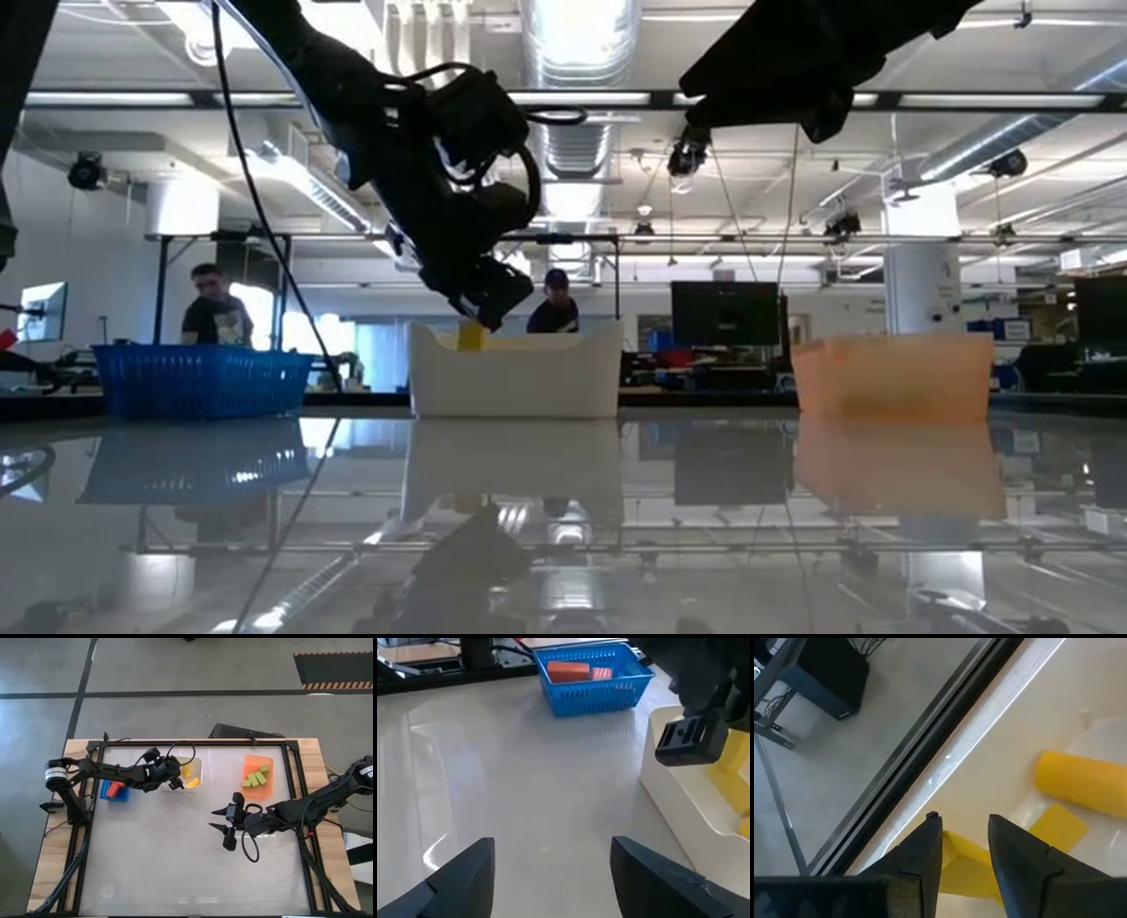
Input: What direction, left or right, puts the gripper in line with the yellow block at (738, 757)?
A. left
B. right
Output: B
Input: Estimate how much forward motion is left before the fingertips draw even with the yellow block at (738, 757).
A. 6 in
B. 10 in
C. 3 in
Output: B
